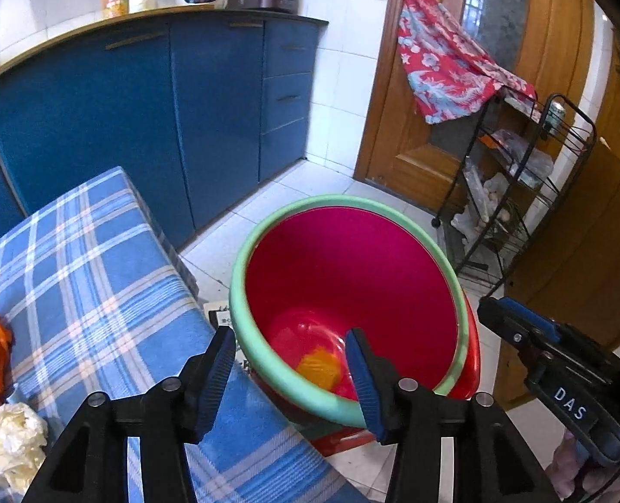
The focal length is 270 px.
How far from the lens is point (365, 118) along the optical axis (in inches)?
44.27

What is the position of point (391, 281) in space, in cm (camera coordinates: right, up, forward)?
(11.3, -4.0, 35.3)

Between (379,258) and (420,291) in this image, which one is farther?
(379,258)

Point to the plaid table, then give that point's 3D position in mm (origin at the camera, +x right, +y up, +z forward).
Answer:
(96, 271), at (-186, -15, 178)

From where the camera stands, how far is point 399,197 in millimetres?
1292

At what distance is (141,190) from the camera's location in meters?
0.61

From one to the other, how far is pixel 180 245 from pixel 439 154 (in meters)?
1.14

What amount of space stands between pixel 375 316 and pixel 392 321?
0.03 metres

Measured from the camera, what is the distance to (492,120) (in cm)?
80.7

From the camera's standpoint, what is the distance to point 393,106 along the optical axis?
1012mm

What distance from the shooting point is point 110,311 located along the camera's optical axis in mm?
158

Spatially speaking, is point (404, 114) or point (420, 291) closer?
point (420, 291)

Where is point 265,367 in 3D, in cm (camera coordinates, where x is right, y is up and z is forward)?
(-2.9, -7.7, 16.3)

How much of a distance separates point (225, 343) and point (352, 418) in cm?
10.2

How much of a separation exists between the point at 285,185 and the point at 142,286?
110.9 centimetres

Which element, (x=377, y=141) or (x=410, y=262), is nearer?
(x=410, y=262)

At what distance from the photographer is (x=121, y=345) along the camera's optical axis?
143 mm

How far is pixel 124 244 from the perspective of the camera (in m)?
0.20
